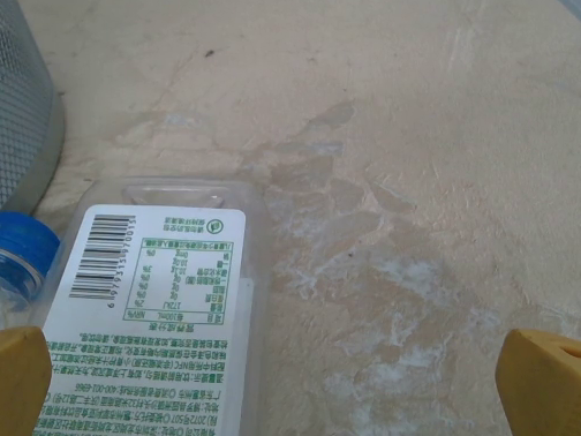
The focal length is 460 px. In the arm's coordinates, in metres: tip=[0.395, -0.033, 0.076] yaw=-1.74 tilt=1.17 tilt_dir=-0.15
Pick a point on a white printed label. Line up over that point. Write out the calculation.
White printed label: pixel (158, 329)
Where the gripper would land: (281, 424)
Gap right in the image ≈ -0.032 m
Gap up in the image ≈ 0.014 m
Image right, in the arm's axes = (cos(yaw), sin(yaw)) = (cos(-1.74), sin(-1.74)) = (-0.168, -0.986)
Image up, in the arm's axes = (-sin(yaw), cos(yaw)) = (0.986, -0.168)
Move = gap right × image right + gap up × image up = -0.032 × (-0.168, -0.986) + 0.014 × (0.986, -0.168) = (0.019, 0.029) m
New position = tip + move = (0.395, -0.033) + (0.019, 0.029) = (0.414, -0.004) m
Distance to move = √(0.019² + 0.029²) = 0.035 m
Lined up to begin with (within 0.02 m)? 0.035 ≥ 0.02, so no
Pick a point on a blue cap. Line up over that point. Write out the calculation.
Blue cap: pixel (20, 237)
Where the gripper would land: (281, 424)
Gap right in the image ≈ -0.091 m
Gap up in the image ≈ 0.053 m
Image right, in the arm's axes = (cos(yaw), sin(yaw)) = (cos(-1.74), sin(-1.74)) = (-0.168, -0.986)
Image up, in the arm's axes = (-sin(yaw), cos(yaw)) = (0.986, -0.168)
Move = gap right × image right + gap up × image up = -0.091 × (-0.168, -0.986) + 0.053 × (0.986, -0.168) = (0.068, 0.081) m
New position = tip + move = (0.395, -0.033) + (0.068, 0.081) = (0.463, 0.048) m
Distance to move = √(0.068² + 0.081²) = 0.106 m
Lined up to begin with (within 0.02 m)? 0.106 ≥ 0.02, so no
